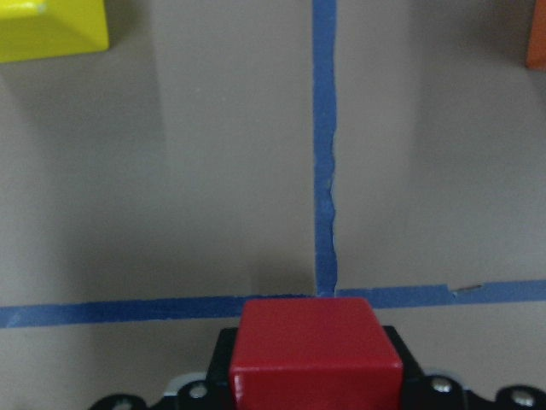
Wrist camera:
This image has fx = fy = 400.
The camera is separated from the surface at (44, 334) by 0.176 m.
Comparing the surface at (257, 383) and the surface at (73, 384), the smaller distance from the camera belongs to the surface at (257, 383).
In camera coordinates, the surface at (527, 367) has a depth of 0.183 m.
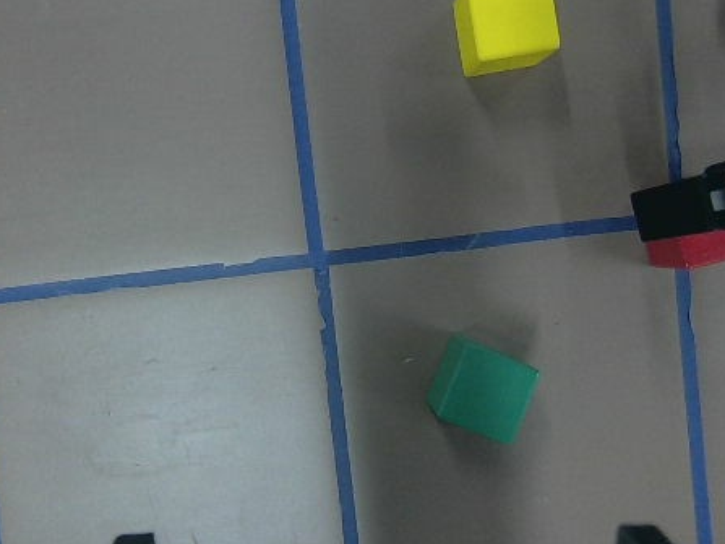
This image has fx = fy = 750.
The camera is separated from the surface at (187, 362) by 0.491 m.
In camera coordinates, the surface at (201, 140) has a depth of 0.483 m.
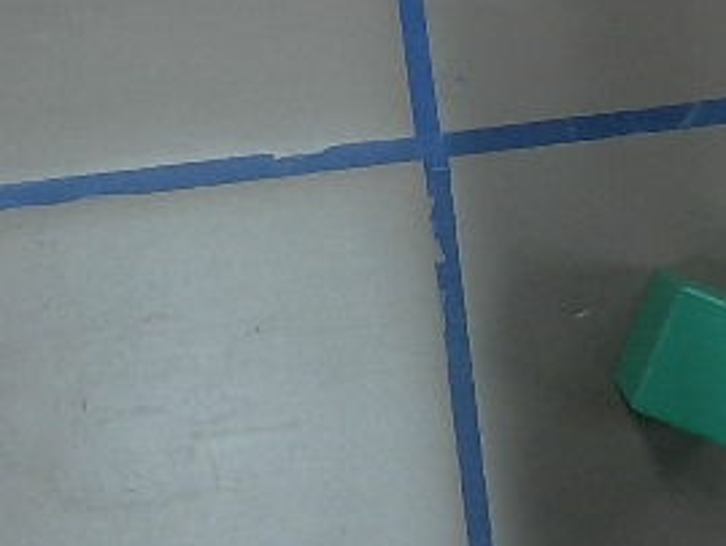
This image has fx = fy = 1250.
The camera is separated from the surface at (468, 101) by 0.486 m.
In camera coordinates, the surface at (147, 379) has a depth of 0.507 m.
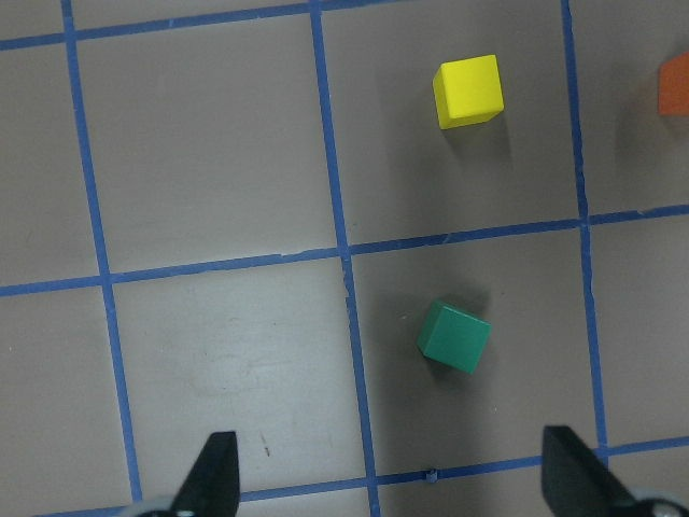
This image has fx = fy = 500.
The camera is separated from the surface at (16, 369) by 0.495 m.
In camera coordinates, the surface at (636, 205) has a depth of 0.495 m.
